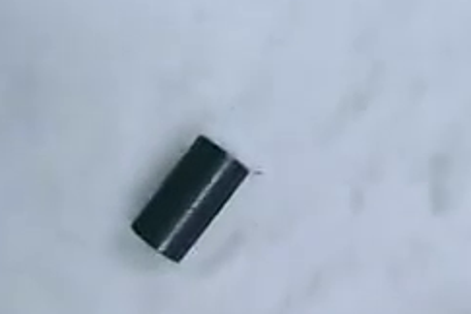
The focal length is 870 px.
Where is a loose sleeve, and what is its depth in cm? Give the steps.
Position in the image: (188, 198)
Edges: (150, 247), (226, 151)
Size in the image = √((226 − 150)² + (247 − 151)²) = 122 px
Real size ≈ 3.4 cm
Distance = focal length × real size ÷ size in the image = 870 × 3.4 ÷ 122 = 24.2 cm
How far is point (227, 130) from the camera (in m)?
0.258
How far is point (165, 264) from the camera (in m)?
0.260
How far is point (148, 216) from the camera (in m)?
0.248
